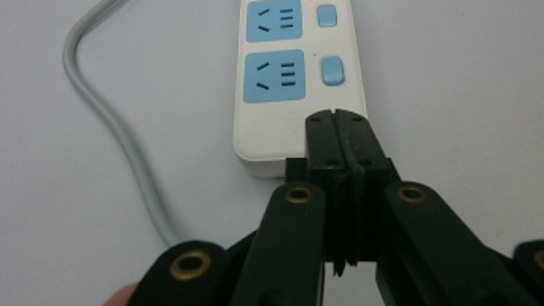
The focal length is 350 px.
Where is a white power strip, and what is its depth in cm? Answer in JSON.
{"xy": [299, 74], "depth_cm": 19.4}
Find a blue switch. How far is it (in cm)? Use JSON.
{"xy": [331, 62], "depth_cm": 19.5}
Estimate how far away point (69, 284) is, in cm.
17.7
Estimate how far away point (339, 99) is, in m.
0.185
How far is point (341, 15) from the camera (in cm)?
21.4
